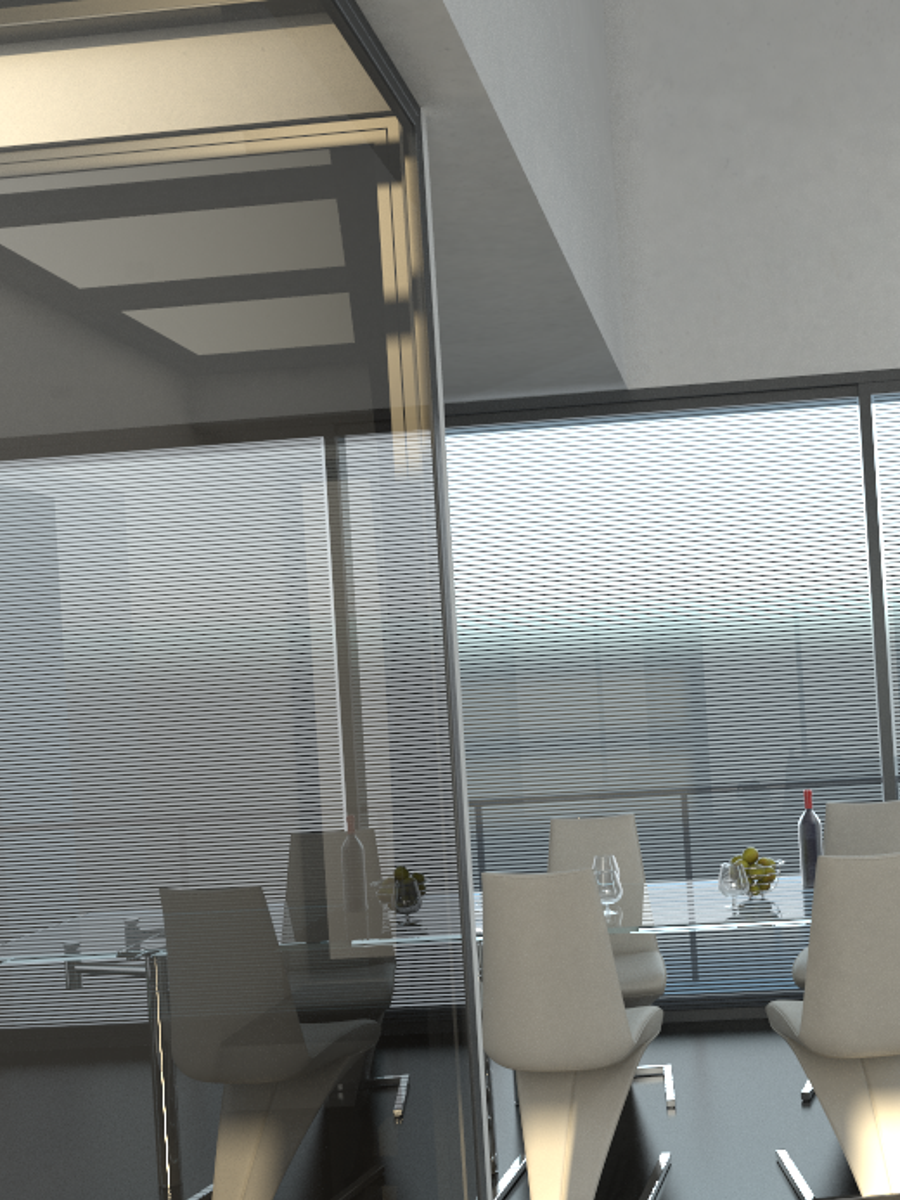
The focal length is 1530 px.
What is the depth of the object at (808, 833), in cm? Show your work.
Opposite edges: (806, 788), (813, 888)
Physical size ≈ 33.1 cm
Size in pixels = sqrt((813 - 806)^2 + (888 - 788)^2) = 100 px
Distance = focal length * physical size / size in pixels = 1530 * 33.1 / 100 = 506.4 cm
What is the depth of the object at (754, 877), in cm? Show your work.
Opposite edges: (718, 874), (778, 874)
Physical size ≈ 19.7 cm
Size in pixels = 778 - 718 = 60 px
Distance = focal length * physical size / size in pixels = 1530 * 19.7 / 60 = 502.4 cm
